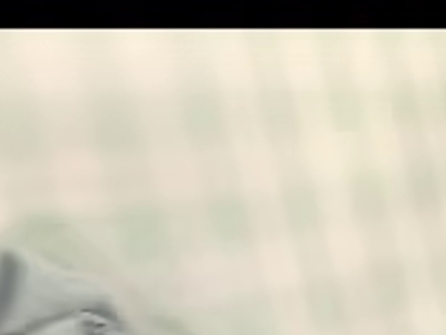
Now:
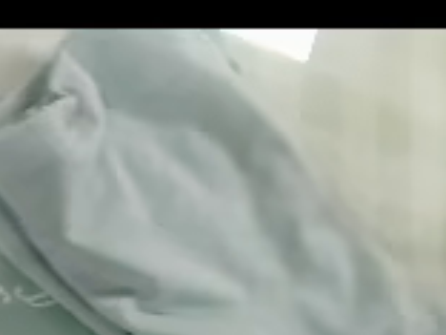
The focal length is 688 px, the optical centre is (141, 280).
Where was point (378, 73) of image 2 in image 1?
[204, 174]
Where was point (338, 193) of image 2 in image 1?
[183, 314]
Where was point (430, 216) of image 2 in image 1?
[287, 289]
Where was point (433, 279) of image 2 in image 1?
out of view
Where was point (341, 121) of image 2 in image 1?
[172, 243]
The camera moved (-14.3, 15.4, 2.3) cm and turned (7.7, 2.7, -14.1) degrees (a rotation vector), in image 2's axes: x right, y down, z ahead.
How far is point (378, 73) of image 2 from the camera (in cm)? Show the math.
In image 1: (204, 174)
Lens distortion: small
Without the rotation = (204, 174) rotated by (-7.7, -2.7, 14.1) degrees = (184, 281)
Shift in y = 281 - 73 = 208 px
Pixels from centre = 281 - 280 = 1 px
Depth = (focal length * move down - pixels from centre * move ahead) / shift = (688 * 15.4 - 1 * 2.3) / 208 = (10595.2 - 2.3) / 208 = 10592.9 / 208 = 50.9 cm
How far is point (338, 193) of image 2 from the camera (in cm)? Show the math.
In image 1: (183, 314)
Lens distortion: small
Without the rotation = (183, 314) rotated by (-7.7, -2.7, 14.1) degrees = (130, 412)
Shift in y = 412 - 193 = 219 px
Pixels from centre = 412 - 280 = 132 px
Depth = (focal length * move down - pixels from centre * move ahead) / shift = (688 * 15.4 - 132 * 2.3) / 219 = (10595.2 - 303.6) / 219 = 10291.6 / 219 = 47.0 cm
